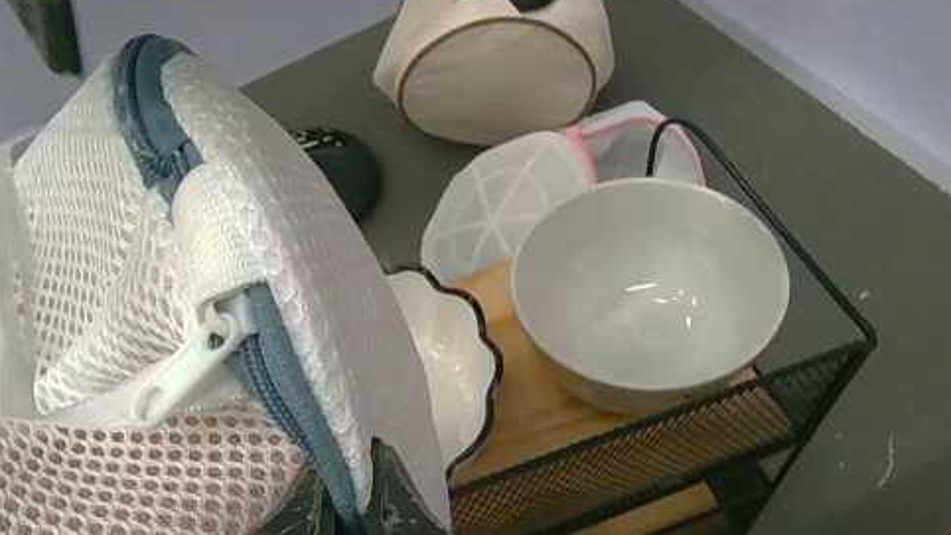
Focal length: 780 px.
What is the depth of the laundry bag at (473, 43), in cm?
65.5
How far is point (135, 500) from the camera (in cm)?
15.1
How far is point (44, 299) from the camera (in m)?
0.172
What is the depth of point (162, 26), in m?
0.824
